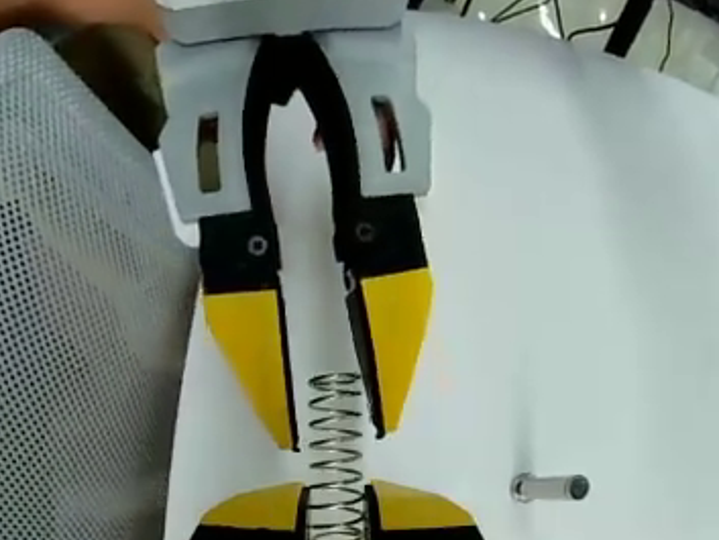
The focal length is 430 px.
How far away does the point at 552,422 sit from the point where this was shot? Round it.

about 0.22 m

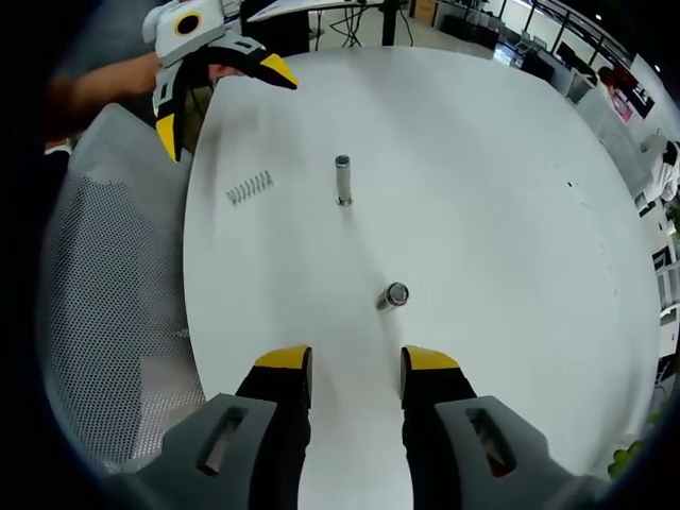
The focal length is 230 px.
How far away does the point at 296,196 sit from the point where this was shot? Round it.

about 0.22 m

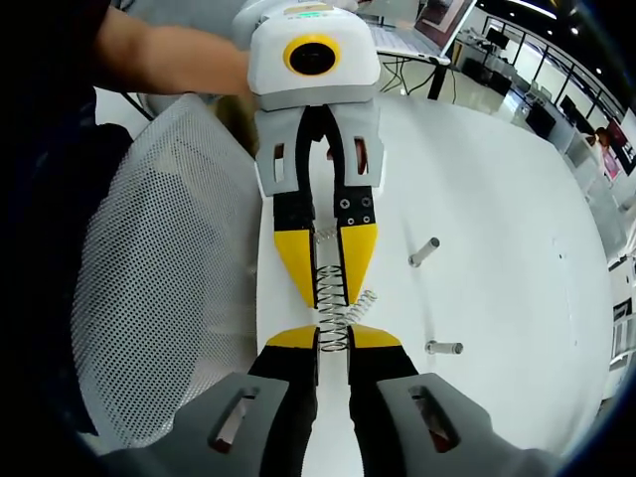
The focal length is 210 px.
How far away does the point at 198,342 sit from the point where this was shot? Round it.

about 0.17 m

